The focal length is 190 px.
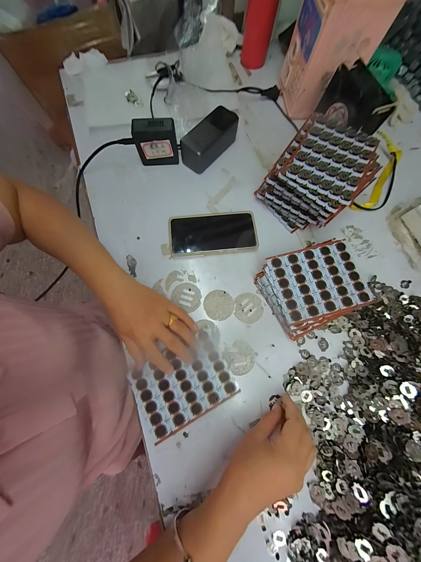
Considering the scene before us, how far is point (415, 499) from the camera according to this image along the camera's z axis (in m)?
0.233

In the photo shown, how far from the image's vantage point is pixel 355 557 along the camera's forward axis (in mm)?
231

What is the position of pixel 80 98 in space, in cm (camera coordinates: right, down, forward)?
(-31.0, -43.5, 44.7)

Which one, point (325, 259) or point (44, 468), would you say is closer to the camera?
point (44, 468)

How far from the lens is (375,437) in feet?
0.887

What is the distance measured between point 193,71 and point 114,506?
163.7 cm

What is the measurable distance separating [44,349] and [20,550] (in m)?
0.166

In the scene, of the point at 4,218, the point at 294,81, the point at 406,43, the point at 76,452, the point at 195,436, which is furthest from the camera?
the point at 406,43

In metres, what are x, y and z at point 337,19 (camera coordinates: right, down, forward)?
(0.210, -0.433, 0.311)

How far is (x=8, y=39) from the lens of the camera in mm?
413

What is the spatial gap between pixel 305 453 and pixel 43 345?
339 millimetres

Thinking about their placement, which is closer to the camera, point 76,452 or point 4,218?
point 76,452

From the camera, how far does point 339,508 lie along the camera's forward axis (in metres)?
0.255

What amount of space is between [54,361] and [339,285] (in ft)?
1.383

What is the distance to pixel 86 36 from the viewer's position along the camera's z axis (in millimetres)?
451

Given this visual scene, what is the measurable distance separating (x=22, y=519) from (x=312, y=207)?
498mm

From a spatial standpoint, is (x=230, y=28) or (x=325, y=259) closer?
(x=325, y=259)

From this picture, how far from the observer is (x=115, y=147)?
36.7 cm

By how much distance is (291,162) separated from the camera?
0.307 m

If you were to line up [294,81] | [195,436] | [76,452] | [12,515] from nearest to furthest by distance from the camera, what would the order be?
[12,515], [76,452], [195,436], [294,81]

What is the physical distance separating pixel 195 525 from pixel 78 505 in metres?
1.203

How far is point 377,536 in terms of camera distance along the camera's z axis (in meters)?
0.227

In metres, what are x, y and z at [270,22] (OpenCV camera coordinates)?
(0.146, -0.625, 0.454)
